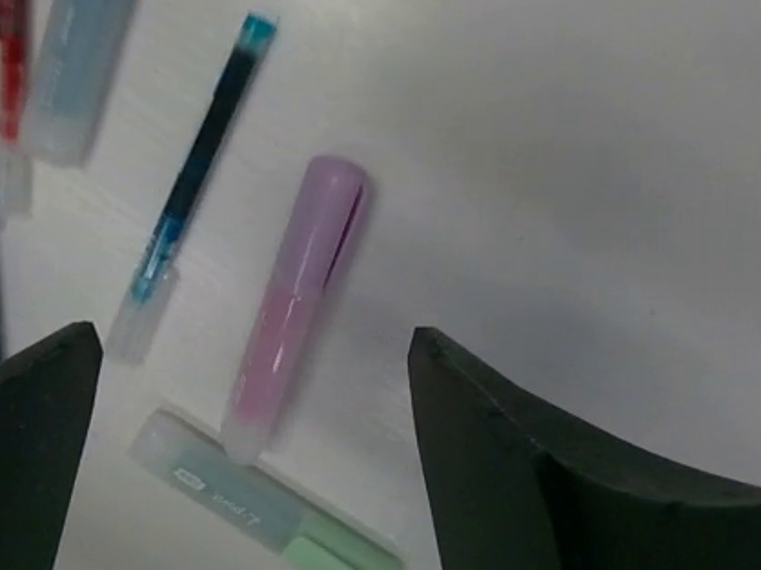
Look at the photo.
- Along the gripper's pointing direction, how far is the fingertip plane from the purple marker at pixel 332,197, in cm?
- 9.4 centimeters
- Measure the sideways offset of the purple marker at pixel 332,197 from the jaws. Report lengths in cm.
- Right by 2.4 centimeters
